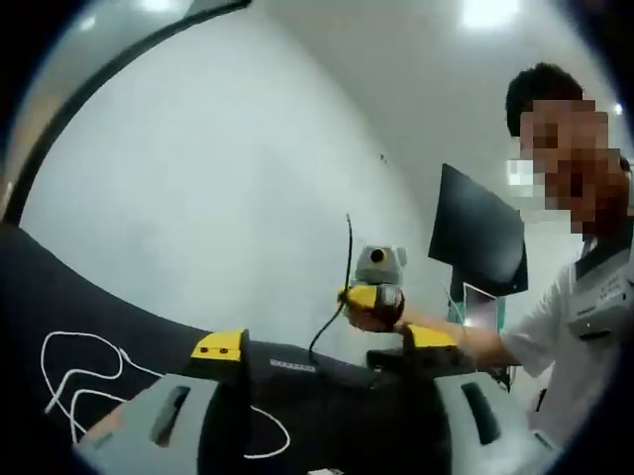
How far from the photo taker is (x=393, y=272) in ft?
1.069

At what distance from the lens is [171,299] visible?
47.5 cm

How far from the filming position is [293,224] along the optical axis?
34.93 inches

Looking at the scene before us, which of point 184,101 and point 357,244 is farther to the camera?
point 357,244

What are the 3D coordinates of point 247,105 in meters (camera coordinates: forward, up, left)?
(0.707, 0.556, 0.311)

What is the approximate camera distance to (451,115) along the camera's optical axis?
126.3 centimetres

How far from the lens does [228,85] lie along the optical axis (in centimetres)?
62.6

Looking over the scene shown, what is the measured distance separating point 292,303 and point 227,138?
2.311 feet

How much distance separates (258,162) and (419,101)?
1393mm

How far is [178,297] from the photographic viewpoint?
1.618 ft

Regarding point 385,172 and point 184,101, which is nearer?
point 184,101

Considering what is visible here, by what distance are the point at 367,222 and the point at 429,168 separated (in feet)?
3.669

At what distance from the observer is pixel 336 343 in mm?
1041

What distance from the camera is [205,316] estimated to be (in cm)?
55.3

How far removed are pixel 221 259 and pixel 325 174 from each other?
70.9 cm

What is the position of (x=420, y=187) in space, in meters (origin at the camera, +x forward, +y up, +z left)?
(2.136, 0.577, -1.114)
